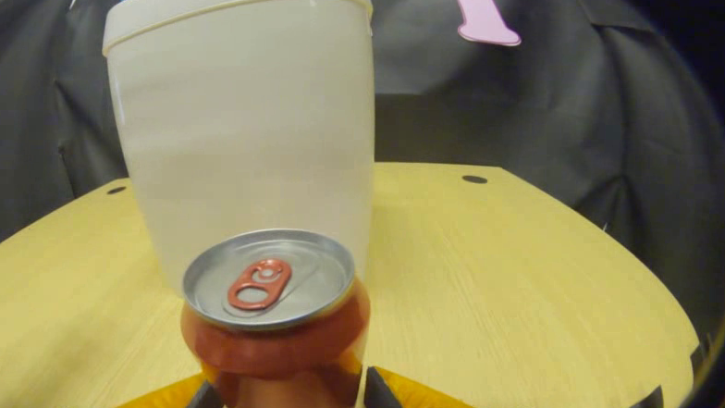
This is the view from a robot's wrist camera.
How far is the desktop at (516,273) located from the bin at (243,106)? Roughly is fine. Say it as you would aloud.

twenty-nine centimetres

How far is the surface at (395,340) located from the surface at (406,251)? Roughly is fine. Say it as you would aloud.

thirteen centimetres

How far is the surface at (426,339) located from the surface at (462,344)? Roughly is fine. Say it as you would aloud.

three centimetres

